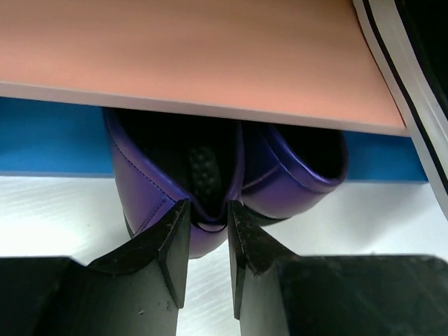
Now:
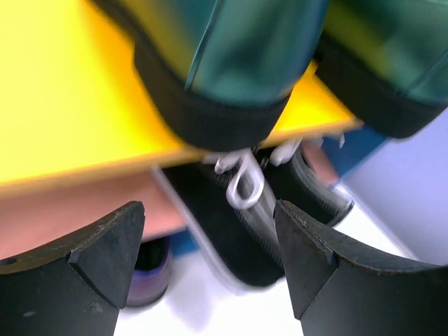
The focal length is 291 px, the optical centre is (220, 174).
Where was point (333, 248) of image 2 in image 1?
on the gripper
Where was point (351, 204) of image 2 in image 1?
out of view
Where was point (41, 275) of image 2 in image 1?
on the gripper
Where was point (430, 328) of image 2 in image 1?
on the gripper
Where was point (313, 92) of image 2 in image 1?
out of view
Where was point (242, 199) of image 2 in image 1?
out of view
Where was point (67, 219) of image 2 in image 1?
[263, 53]
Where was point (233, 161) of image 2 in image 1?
out of view
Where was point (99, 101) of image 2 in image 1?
out of view
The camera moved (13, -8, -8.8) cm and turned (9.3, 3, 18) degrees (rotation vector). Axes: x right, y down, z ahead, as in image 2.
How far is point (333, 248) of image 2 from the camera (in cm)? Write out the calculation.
In image 1: it moves with the camera, so can't triangulate
Depth by eye ≈ 8.2 cm
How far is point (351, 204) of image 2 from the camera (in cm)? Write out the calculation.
In image 1: out of view, so can't triangulate
Depth by eye ≈ 24.4 cm
